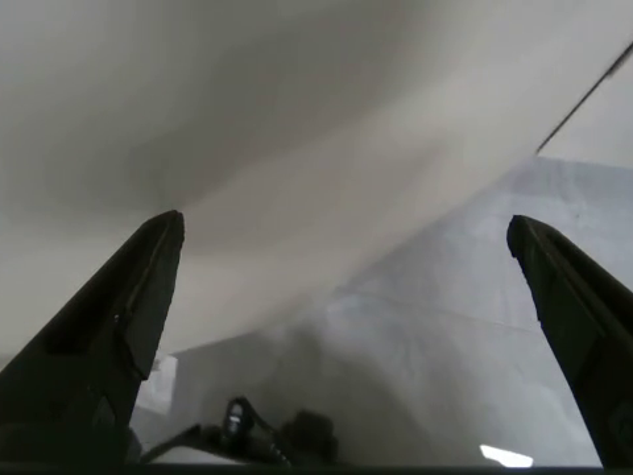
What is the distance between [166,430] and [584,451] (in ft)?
2.155

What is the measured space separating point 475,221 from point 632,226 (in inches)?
8.46

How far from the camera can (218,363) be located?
736mm

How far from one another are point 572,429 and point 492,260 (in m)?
0.262

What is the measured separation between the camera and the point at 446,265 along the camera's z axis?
667 mm

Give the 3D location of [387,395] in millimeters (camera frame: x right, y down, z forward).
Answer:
(109, 245, 670)

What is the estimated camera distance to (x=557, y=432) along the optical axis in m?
0.615

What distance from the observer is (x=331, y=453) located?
646 mm

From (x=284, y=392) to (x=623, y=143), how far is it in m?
0.578

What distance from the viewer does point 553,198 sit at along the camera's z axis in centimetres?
64.0

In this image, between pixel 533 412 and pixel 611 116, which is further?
pixel 533 412

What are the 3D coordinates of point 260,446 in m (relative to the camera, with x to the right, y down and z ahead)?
(-0.064, 0.237, 0.487)

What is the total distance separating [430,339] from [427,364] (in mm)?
38

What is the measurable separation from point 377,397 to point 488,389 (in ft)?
0.542

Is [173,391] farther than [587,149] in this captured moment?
Yes

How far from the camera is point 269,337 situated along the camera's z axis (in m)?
0.722

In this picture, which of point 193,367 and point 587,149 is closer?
point 587,149

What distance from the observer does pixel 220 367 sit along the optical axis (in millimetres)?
734

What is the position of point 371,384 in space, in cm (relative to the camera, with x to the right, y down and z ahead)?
(8.5, 23.1, 67.6)

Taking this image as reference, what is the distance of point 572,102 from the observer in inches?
16.36

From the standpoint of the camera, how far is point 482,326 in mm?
649
